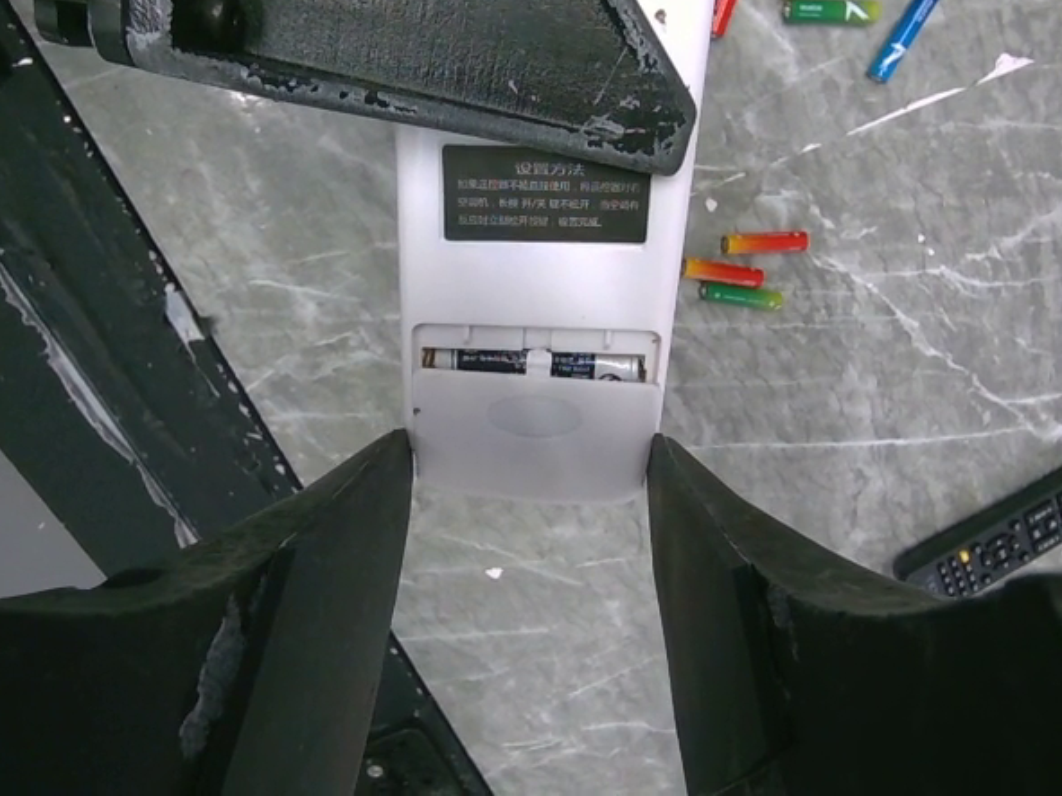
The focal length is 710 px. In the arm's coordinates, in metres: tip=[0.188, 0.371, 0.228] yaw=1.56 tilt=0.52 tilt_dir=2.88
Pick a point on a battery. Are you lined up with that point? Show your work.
Battery: at (575, 365)
Going straight down, the gripper lands at: (524, 449)
Error right in the image ≈ 0.011 m
Error up in the image ≈ 0.019 m
Image right, in the arm's axes = (cos(yaw), sin(yaw)) = (cos(1.56), sin(1.56)) = (0.011, 1.000)
Image up, in the arm's axes = (-sin(yaw), cos(yaw)) = (-1.000, 0.011)
Move = error right × image right + error up × image up = 0.011 × (0.011, 1.000) + 0.019 × (-1.000, 0.011) = (-0.019, 0.011) m
New position = tip + move = (0.188, 0.371) + (-0.019, 0.011) = (0.169, 0.382) m
Distance to move = √((-0.019)² + 0.011²) = 0.022 m
Lined up (within 0.02 m)? 0.022 ≥ 0.02, so no
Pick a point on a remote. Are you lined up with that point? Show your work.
Remote: at (982, 548)
Going straight down, the gripper lands at: (524, 449)
Error right in the image ≈ 0.304 m
Error up in the image ≈ -0.198 m
Image right, in the arm's axes = (cos(yaw), sin(yaw)) = (cos(1.56), sin(1.56)) = (0.011, 1.000)
Image up, in the arm's axes = (-sin(yaw), cos(yaw)) = (-1.000, 0.011)
Move = error right × image right + error up × image up = 0.304 × (0.011, 1.000) + (-0.198) × (-1.000, 0.011) = (0.201, 0.302) m
New position = tip + move = (0.188, 0.371) + (0.201, 0.302) = (0.389, 0.673) m
Distance to move = √(0.201² + 0.302²) = 0.363 m
Lined up (within 0.02 m)? 0.363 ≥ 0.02, so no
